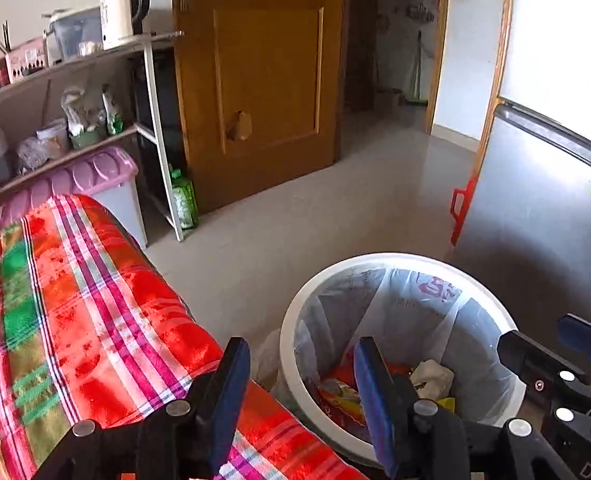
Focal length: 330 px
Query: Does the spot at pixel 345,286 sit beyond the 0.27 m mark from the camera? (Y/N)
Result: Y.
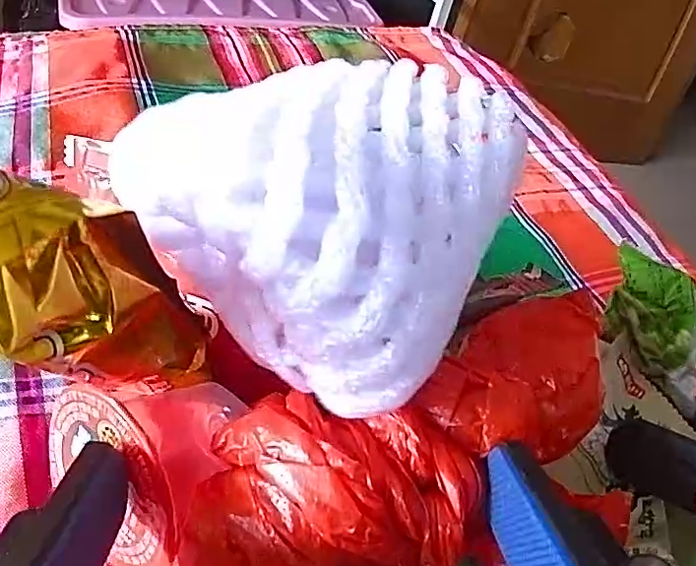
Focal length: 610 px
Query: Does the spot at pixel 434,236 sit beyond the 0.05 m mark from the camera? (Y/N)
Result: Y.
